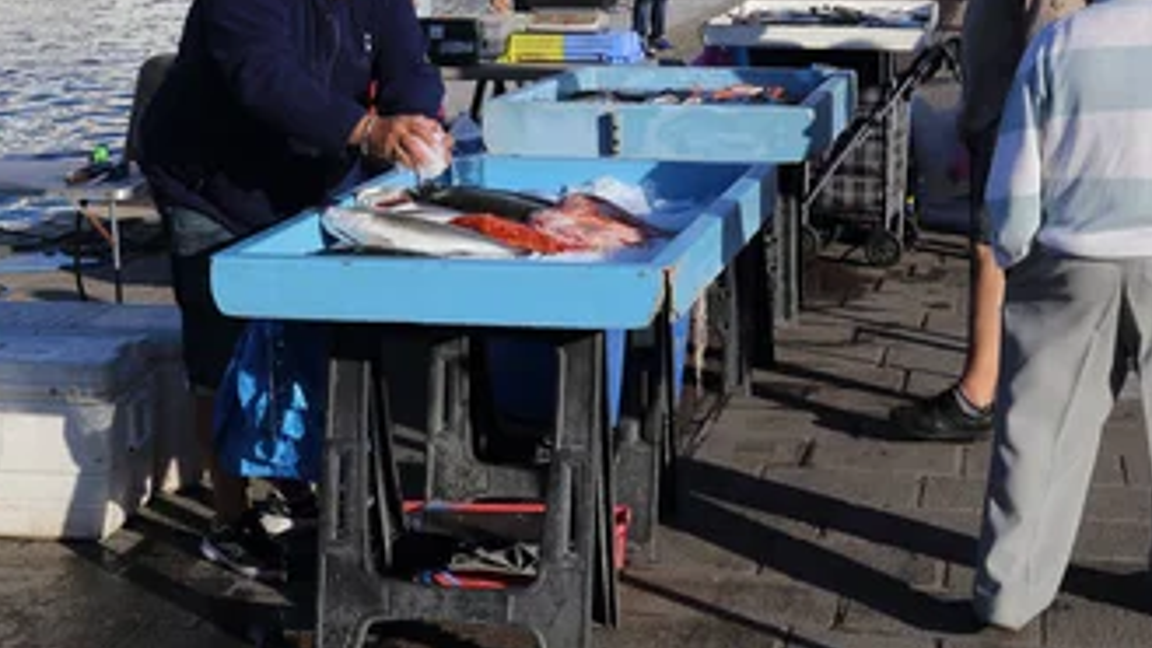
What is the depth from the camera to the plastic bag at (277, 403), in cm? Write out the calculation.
Opposite edges: (270, 321), (270, 481)
Actual span across the line of sight ≈ 38.3 cm
Span in the image = 481 - 321 = 160 px
Focal length ≈ 2110 px
Distance from the camera = focal length · actual span / span in the image = 2110 · 38.3 / 160 = 505.1 cm
